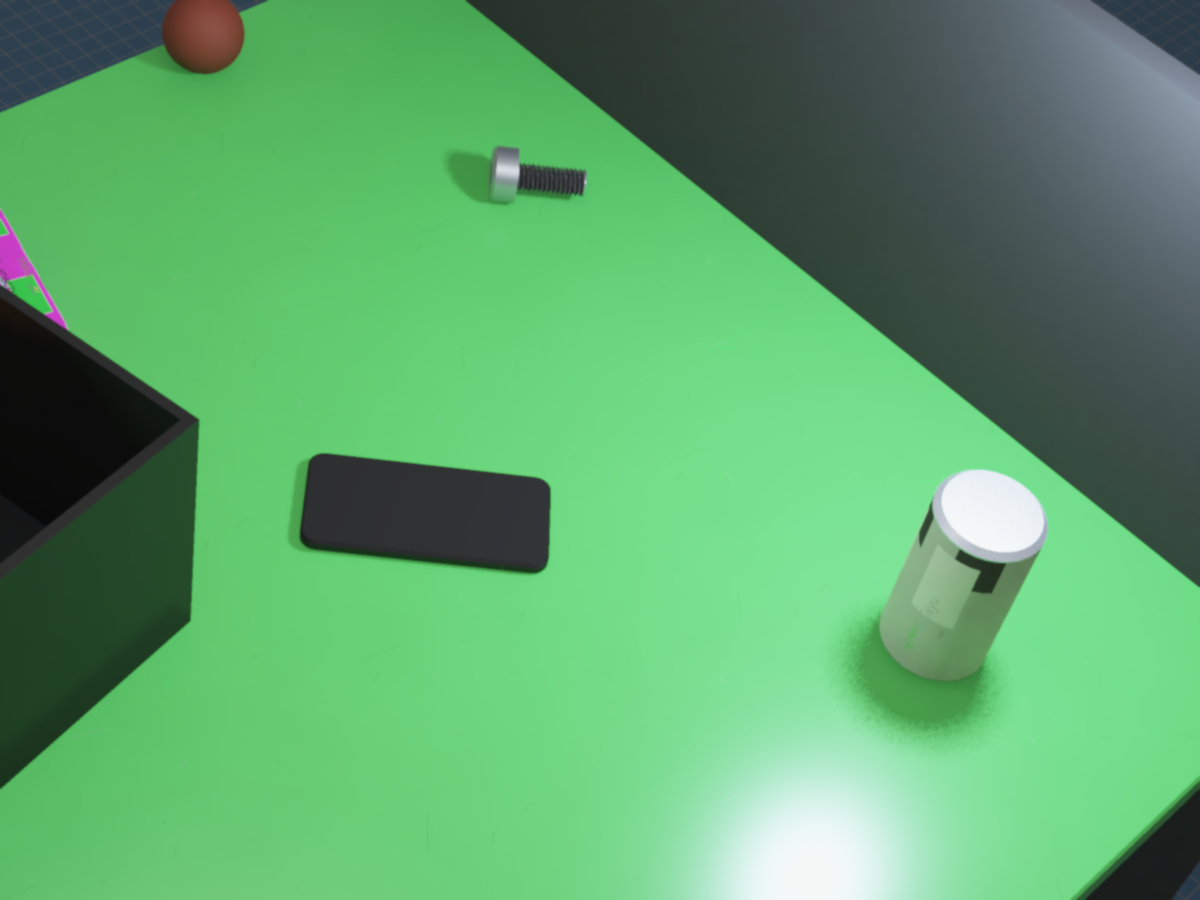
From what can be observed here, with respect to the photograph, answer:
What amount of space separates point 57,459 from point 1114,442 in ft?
2.098

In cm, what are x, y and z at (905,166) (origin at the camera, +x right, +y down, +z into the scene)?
(19.4, -18.0, 136.5)

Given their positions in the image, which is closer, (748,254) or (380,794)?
(380,794)

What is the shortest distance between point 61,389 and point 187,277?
26.3 centimetres

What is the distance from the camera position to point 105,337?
1333 mm

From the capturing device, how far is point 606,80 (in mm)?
1538

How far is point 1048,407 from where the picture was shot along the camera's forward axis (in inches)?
53.97

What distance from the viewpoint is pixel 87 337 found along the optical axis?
1330mm

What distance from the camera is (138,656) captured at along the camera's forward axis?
1.170 m

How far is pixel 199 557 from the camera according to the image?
1234 millimetres

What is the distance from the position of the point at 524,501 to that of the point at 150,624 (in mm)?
244

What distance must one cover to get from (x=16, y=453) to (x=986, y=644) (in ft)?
1.838

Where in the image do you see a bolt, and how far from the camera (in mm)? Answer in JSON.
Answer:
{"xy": [529, 177], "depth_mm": 1461}

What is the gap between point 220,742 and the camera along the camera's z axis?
1.156 meters

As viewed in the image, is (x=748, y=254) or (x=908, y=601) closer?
(x=908, y=601)

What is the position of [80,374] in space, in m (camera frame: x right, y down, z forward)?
(-0.267, -0.039, 1.108)

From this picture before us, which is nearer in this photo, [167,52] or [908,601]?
[908,601]

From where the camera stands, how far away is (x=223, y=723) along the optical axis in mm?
1164

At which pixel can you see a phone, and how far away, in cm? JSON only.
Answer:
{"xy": [426, 513], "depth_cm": 127.3}
